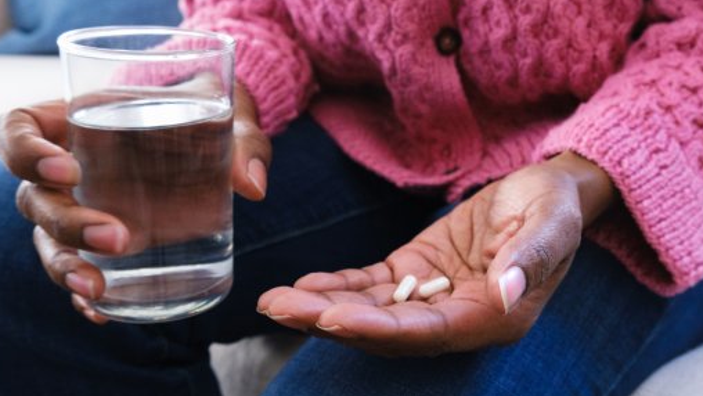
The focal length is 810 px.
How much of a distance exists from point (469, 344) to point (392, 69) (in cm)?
31

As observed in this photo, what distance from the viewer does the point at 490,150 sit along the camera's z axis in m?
0.72

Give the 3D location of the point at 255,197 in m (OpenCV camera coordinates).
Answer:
(-0.06, 0.00, 0.55)

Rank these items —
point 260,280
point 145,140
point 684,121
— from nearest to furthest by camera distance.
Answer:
point 145,140, point 684,121, point 260,280

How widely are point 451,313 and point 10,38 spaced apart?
1.66 meters

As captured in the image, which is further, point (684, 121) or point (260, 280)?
point (260, 280)

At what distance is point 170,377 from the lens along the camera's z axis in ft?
2.24

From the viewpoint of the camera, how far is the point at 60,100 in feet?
2.02

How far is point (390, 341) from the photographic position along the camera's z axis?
17.2 inches

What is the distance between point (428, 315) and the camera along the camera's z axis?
445 millimetres

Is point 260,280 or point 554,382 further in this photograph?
point 260,280

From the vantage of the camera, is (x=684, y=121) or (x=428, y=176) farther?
(x=428, y=176)

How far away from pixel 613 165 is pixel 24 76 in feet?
4.30

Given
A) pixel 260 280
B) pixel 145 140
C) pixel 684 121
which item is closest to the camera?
pixel 145 140

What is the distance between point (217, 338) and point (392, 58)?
28cm

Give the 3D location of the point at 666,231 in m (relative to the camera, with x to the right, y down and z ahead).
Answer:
(0.22, 0.02, 0.54)

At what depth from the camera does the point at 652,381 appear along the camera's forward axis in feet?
1.94

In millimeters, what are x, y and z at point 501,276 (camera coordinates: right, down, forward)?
(75, 39, 401)

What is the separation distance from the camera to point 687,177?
1.81 feet

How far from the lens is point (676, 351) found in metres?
0.63

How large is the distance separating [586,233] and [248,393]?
446 millimetres

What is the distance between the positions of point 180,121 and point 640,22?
0.43 meters

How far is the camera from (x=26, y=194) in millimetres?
552
